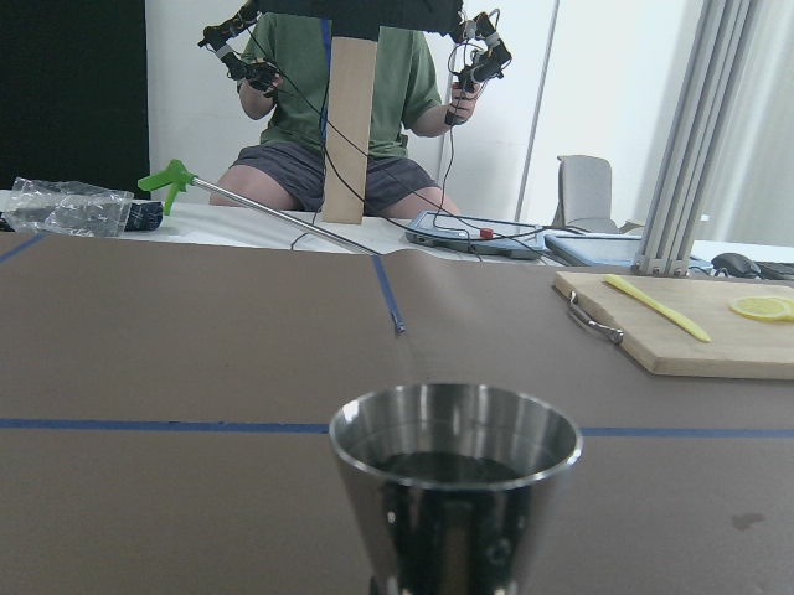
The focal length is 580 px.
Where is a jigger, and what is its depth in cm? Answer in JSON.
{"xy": [453, 470], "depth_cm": 20.0}
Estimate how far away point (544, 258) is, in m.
1.196
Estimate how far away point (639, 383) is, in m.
0.478
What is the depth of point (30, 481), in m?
0.299
